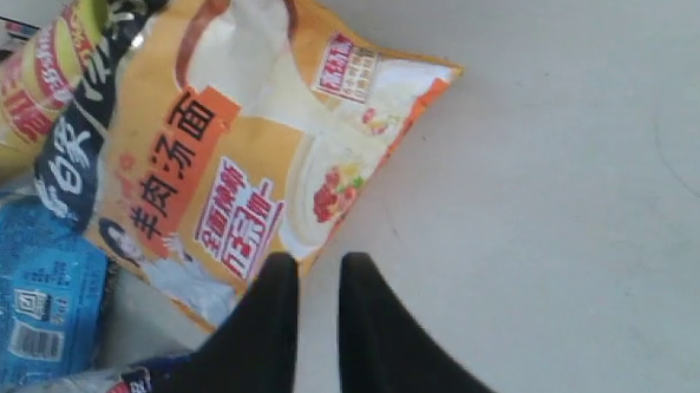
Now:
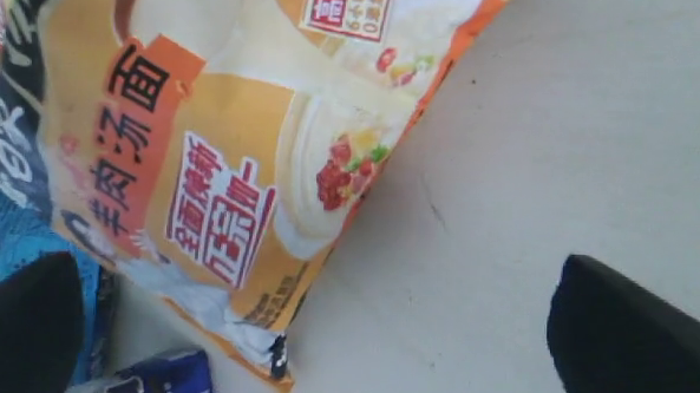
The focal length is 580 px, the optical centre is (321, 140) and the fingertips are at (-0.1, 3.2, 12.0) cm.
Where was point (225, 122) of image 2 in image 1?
[252, 152]
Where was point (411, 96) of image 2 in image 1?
[383, 142]
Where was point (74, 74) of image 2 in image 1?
[141, 109]
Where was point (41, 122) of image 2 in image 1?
[105, 144]
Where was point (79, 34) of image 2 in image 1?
[149, 81]
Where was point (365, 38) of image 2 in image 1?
[355, 100]
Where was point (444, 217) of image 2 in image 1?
[400, 235]
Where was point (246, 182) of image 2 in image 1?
[262, 197]
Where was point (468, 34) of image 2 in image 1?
[422, 105]
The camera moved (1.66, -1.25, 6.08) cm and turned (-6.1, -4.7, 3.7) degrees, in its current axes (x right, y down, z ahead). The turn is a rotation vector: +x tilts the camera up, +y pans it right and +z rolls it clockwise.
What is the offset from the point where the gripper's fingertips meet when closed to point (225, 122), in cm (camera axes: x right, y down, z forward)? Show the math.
Same point in image 1: (252, 152)
Lens distortion: small
Without the rotation = (252, 152) rotated by (6.1, 4.7, -3.7) degrees = (299, 93)
Parallax in x = 299 - 225 = 74 px
Pixels from centre = 299 - 321 = -22 px
Depth = (focal length * move right - pixels from centre * move ahead) / parallax = (580 * 1.66 - (-22) * 6.08) / 74 = (962.8 - (-133.76)) / 74 = 1096.56 / 74 = 14.8 cm
Right of the camera = (x - centre x) * depth / focal length = (225 - 321) * 14.8 / 580 = -2.4 cm
Down from the camera = (y - centre y) * depth / focal length = (122 - 140) * 14.8 / 580 = -0.5 cm
Offset = (right, down, depth) - fingertips = (-2.4, -0.5, 14.8) - (-0.1, 3.2, 12.0) = (-2.3, -3.7, 2.8) cm
Would the fingertips close on that exact spot? no
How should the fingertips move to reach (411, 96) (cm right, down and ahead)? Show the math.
Same point in image 1: (383, 142)
Lens distortion: small
Without the rotation = (383, 142) rotated by (6.1, 4.7, -3.7) degrees = (430, 74)
Parallax in y = 74 - 96 = -22 px
Pixels from centre = 74 - 140 = -66 px
Depth = (focal length * move down - pixels from centre * move ahead) / parallax = (580 * (-1.25) - (-66) * 6.08) / (-22) = (-725 - (-401.28)) / (-22) = -323.72 / (-22) = 14.7 cm
Right of the camera = (x - centre x) * depth / focal length = (411 - 321) * 14.7 / 580 = 2.3 cm
Down from the camera = (y - centre y) * depth / focal length = (96 - 140) * 14.7 / 580 = -1.1 cm
Offset = (right, down, depth) - fingertips = (2.3, -1.1, 14.7) - (-0.1, 3.2, 12.0) = (2.4, -4.3, 2.7) cm
Would the fingertips close on that exact spot? no
